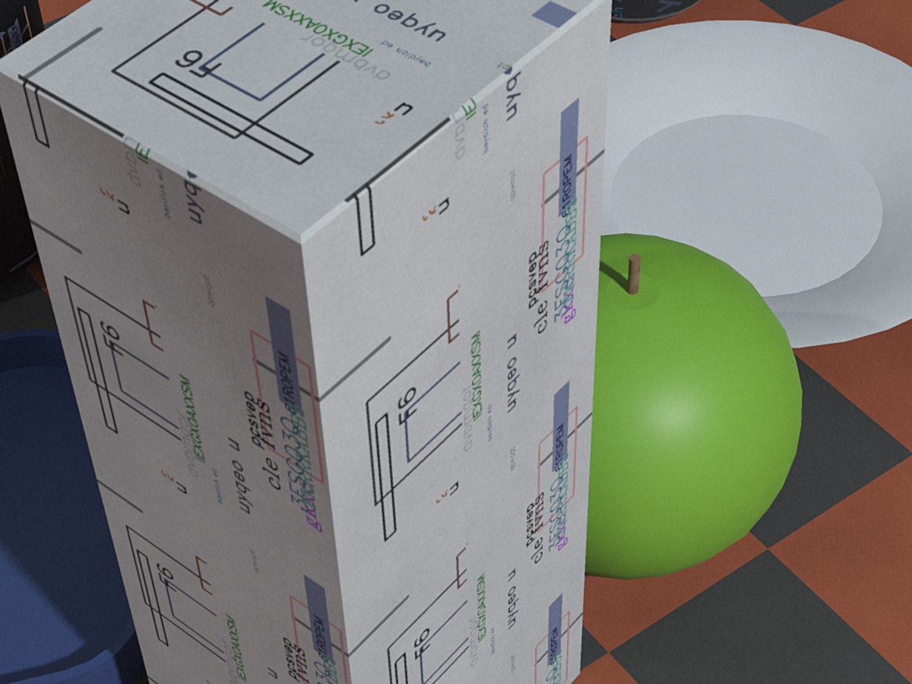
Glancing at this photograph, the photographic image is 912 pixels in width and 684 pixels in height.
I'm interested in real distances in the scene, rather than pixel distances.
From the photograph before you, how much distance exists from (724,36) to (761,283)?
0.098 m

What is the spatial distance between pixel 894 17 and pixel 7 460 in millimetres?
316

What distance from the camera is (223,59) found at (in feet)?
0.909

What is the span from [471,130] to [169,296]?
0.054 meters

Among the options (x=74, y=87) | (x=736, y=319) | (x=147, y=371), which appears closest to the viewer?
(x=74, y=87)

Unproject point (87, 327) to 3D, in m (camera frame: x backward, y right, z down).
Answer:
(-0.312, -0.062, -0.002)

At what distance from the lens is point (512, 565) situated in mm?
362

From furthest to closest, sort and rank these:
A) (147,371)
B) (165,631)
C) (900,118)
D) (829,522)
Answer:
(900,118), (829,522), (165,631), (147,371)

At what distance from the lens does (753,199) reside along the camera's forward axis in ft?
1.742

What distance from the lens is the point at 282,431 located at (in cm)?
28.7

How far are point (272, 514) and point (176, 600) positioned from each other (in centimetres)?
6.2

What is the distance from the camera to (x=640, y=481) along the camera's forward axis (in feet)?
1.295

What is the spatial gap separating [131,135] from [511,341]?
8.1cm

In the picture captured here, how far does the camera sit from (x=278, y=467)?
0.295m

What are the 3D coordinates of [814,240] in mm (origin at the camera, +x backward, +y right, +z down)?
(-519, 101, -29)

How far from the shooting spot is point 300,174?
0.848ft

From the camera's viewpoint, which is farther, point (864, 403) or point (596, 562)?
point (864, 403)

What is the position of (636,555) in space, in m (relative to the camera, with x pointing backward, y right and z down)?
(-0.408, 0.040, 0.047)

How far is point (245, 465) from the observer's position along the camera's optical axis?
0.303 m

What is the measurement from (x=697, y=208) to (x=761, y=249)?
0.079 feet

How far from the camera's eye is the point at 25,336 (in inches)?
19.08

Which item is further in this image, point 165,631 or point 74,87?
point 165,631

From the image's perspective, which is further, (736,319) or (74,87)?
(736,319)
